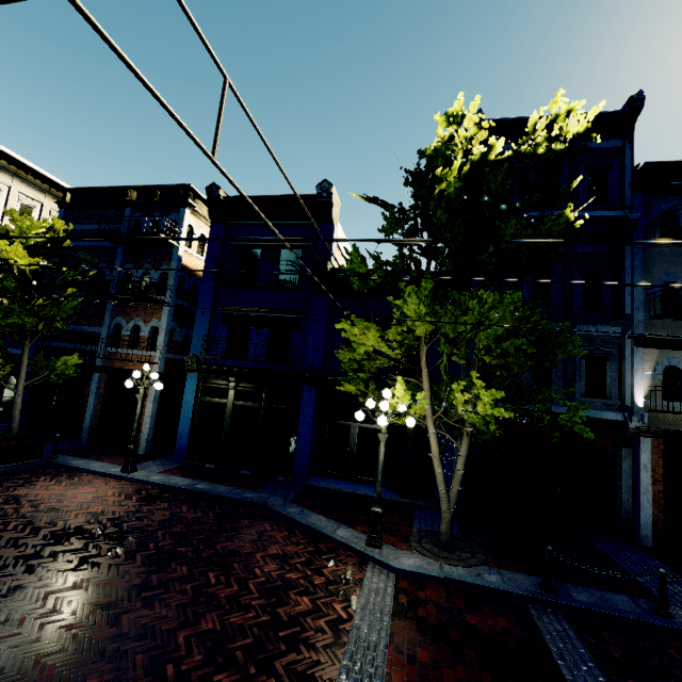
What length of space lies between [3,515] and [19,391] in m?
5.08

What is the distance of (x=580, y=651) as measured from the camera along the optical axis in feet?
18.0

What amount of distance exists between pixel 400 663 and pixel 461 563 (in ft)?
11.2

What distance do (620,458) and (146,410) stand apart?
17.4 meters

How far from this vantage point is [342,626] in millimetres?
5504

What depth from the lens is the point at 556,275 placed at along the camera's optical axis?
12.3 meters

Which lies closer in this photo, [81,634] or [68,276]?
[81,634]

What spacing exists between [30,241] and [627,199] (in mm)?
19388

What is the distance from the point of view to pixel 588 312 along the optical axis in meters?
11.8

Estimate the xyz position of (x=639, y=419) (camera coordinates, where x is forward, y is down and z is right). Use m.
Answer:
(10.76, 2.47, 9.43)

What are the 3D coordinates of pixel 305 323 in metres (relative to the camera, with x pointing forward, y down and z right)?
(13.52, -0.70, -1.41)

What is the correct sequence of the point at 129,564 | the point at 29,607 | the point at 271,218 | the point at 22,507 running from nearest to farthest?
the point at 29,607 → the point at 129,564 → the point at 22,507 → the point at 271,218

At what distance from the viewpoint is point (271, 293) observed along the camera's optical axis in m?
14.0

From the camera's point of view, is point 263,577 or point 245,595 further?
point 263,577

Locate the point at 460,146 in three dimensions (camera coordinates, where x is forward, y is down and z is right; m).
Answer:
(8.96, -5.11, 3.15)

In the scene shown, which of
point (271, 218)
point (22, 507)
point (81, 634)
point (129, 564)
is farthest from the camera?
point (271, 218)

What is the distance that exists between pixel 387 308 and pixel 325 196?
196 inches

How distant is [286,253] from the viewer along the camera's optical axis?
562 inches

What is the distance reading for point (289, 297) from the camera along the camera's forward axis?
13.8 m

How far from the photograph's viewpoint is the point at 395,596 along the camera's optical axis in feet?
21.1

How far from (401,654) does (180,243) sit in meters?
15.9

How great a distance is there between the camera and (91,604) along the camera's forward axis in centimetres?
539

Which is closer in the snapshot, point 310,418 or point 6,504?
point 6,504
